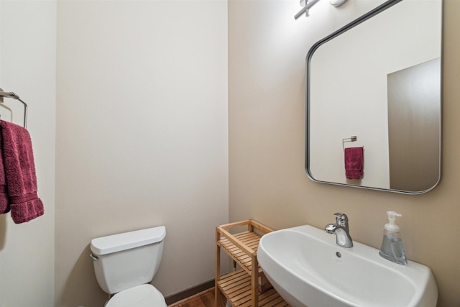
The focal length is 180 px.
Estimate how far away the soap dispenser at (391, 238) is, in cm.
63.0
